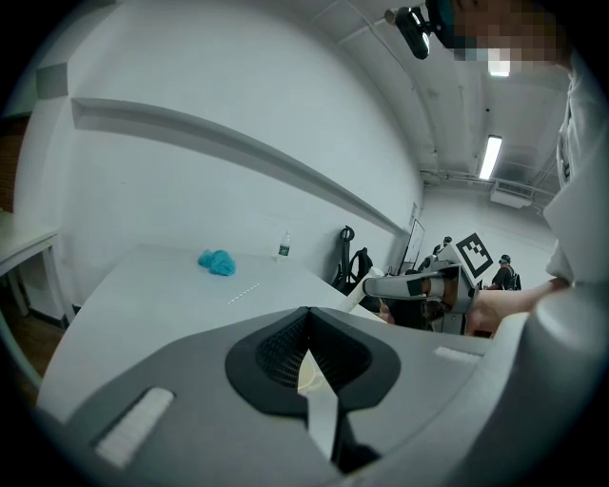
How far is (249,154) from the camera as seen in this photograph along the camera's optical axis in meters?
0.882

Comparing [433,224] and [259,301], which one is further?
[433,224]

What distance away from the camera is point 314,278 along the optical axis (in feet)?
2.821

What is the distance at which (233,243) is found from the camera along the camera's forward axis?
3.210 ft

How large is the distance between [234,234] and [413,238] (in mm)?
3156

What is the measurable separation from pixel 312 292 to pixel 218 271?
0.442 m

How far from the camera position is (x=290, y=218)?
1217 mm

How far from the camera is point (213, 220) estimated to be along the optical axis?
860 millimetres

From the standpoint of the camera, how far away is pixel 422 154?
86.18 inches

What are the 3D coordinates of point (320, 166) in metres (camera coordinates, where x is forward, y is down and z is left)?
(1.098, -0.612, -0.111)

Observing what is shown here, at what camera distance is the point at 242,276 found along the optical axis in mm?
624

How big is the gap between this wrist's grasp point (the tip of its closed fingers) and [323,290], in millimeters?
646

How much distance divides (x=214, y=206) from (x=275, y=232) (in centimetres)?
50.2

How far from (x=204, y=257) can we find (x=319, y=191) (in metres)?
1.096

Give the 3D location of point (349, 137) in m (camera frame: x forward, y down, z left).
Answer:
(1.214, -1.034, -0.427)

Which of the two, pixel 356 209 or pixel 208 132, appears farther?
pixel 356 209

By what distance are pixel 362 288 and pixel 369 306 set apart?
1325 mm

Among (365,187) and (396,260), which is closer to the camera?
(365,187)

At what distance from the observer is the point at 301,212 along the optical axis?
126.5 cm

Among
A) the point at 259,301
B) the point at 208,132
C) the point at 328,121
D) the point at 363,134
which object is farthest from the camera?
the point at 363,134

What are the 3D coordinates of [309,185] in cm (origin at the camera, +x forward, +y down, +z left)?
(124.4, -50.0, -2.8)

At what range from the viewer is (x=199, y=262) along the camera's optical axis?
58.6 centimetres

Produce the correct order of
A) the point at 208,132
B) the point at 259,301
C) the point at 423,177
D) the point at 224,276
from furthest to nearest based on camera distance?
the point at 423,177
the point at 208,132
the point at 224,276
the point at 259,301

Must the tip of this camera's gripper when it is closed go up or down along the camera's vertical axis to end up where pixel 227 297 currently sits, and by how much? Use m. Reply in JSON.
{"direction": "down", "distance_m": 0.142}

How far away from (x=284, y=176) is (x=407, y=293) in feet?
3.729

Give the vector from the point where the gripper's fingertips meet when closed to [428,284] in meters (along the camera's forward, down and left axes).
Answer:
(0.037, 0.002, -0.148)

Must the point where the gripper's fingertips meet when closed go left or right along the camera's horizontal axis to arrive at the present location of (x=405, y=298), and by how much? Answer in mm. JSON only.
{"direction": "right", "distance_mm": 117}
